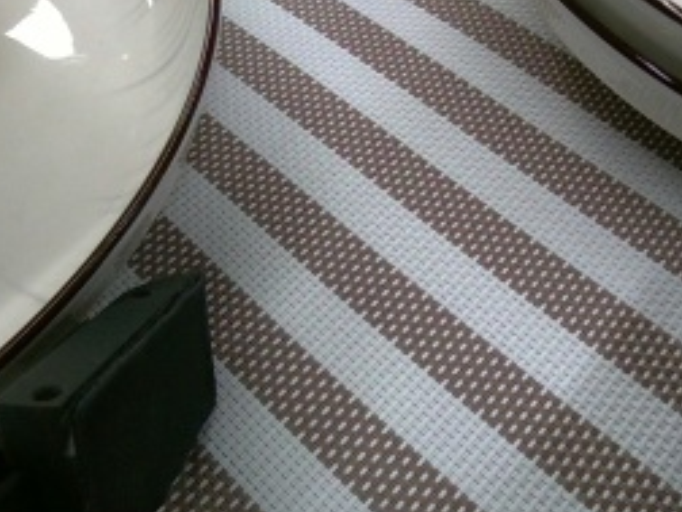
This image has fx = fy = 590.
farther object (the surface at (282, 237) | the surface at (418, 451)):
the surface at (282, 237)
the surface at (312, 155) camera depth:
0.124 meters
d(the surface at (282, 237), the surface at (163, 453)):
0.051 meters
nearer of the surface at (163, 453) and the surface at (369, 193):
the surface at (163, 453)
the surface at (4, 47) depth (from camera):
0.134 meters
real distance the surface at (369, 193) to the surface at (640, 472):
0.069 meters
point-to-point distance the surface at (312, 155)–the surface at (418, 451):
0.063 meters
